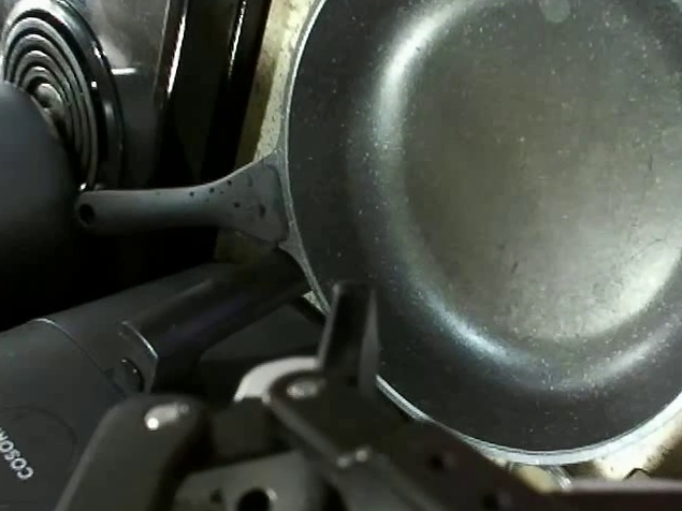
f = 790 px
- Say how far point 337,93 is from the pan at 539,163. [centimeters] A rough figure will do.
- 12 cm
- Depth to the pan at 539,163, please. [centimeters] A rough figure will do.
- 40 cm
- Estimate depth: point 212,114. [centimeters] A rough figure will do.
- 55 cm
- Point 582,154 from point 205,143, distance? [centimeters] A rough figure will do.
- 28 cm
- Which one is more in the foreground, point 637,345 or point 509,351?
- Point 637,345
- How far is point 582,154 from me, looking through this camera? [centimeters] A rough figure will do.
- 38 cm
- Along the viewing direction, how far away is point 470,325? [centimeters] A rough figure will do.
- 46 cm
